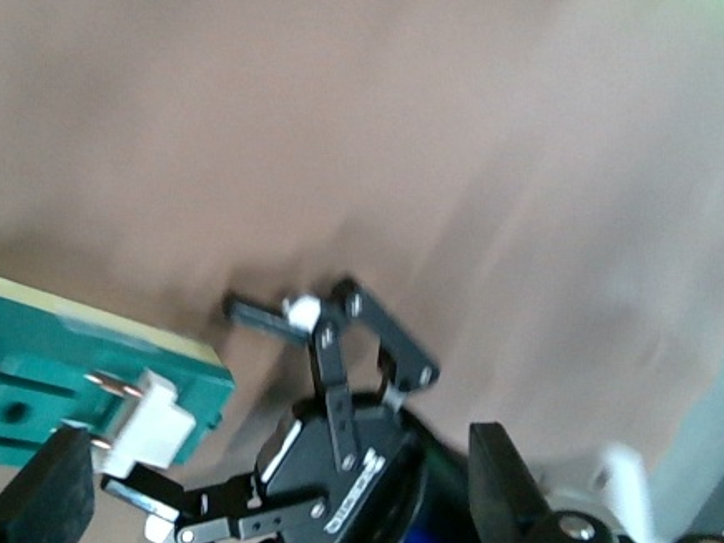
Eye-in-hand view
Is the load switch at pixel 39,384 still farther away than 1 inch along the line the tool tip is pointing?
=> yes
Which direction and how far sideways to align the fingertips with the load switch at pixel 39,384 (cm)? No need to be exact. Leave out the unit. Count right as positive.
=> -8
